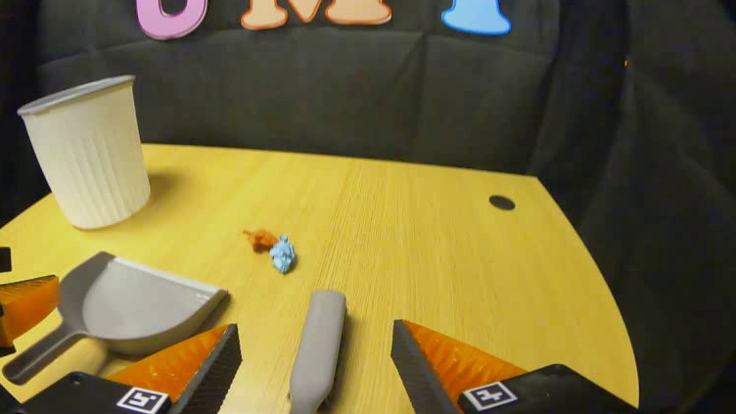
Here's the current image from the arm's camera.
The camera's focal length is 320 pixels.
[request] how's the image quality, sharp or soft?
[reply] It's a bit soft and smeary, but the main objects are still easy to make out.
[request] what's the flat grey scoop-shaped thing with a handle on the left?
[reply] a dustpan
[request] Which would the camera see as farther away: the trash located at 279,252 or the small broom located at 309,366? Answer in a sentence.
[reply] In terms of distance to the camera, between the trash located at 279,252 and the small broom located at 309,366 the larger belongs to the trash.
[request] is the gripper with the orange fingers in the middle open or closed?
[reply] It's open, with a clear gap between the fingers.
